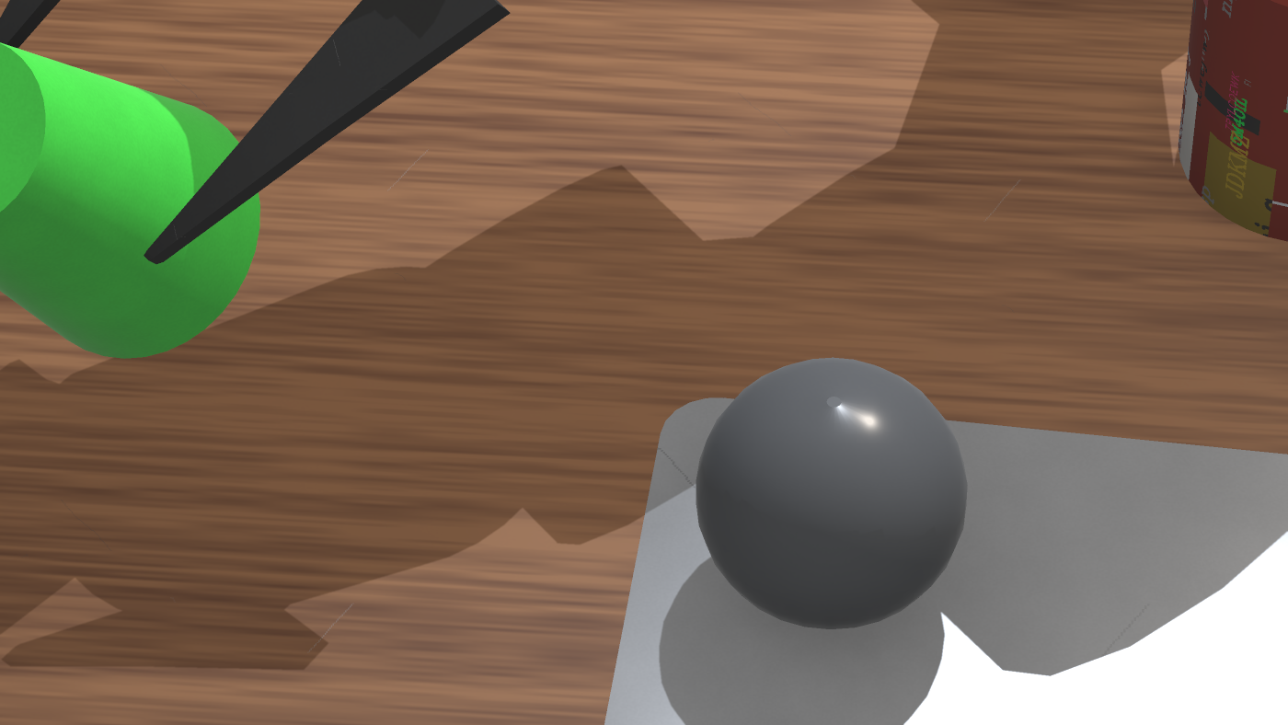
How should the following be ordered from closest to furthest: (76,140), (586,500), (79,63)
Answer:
(76,140) < (586,500) < (79,63)

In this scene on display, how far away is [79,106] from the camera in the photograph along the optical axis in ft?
3.525

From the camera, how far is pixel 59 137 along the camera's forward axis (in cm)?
106.3

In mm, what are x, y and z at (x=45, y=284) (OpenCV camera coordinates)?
(-144, -19, 1095)

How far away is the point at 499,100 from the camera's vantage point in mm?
1259

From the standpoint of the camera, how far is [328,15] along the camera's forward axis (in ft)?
4.211

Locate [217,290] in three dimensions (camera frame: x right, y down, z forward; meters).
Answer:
(-0.106, -0.018, 1.132)

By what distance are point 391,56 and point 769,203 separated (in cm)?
18.1

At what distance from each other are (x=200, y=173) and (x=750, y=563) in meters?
0.167

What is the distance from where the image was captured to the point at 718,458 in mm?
1099

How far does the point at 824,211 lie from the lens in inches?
48.36

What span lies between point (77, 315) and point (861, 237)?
225mm

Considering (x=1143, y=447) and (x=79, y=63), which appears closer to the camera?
(x=1143, y=447)

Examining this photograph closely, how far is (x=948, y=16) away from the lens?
1.280 meters

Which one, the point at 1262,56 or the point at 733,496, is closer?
the point at 733,496

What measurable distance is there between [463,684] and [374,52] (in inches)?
6.25

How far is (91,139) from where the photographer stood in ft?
3.527

